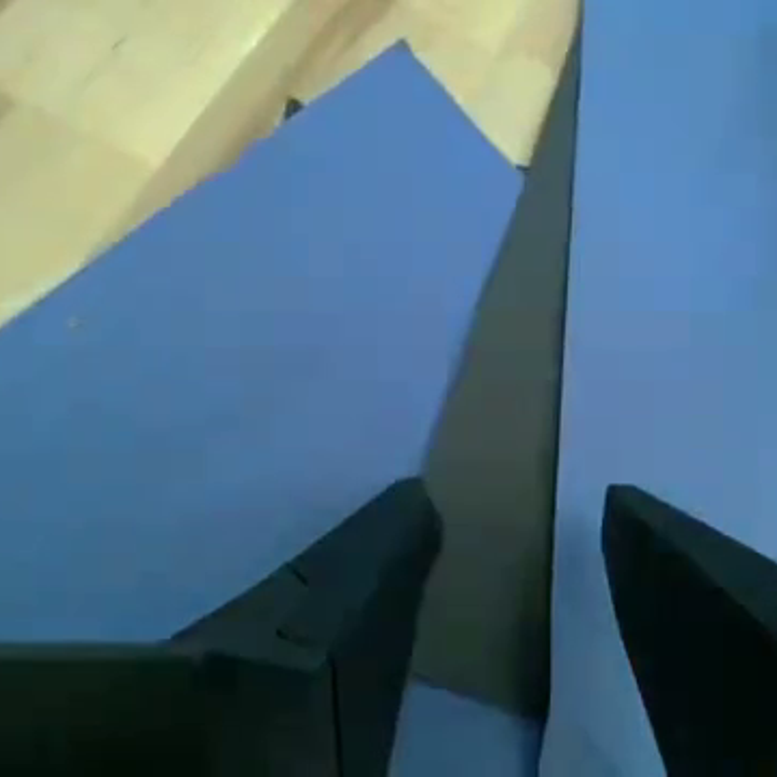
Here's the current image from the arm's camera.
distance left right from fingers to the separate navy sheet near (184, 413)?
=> Maybe 47 millimeters to the left.
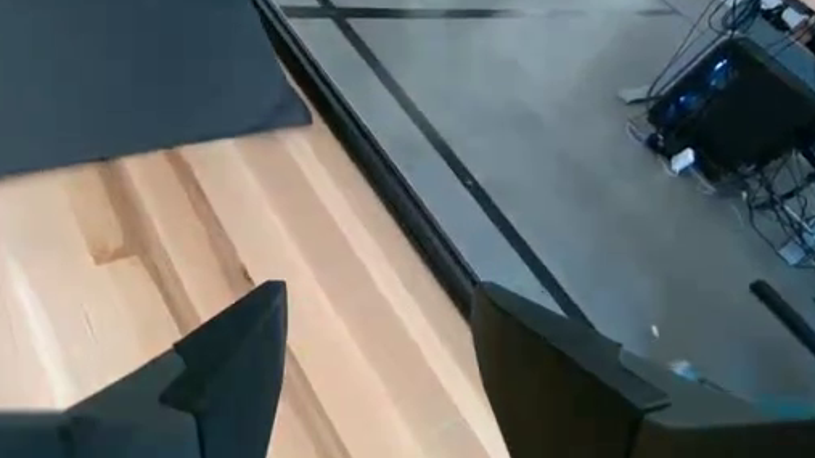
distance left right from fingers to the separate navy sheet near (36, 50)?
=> Maybe 248 millimeters to the left.
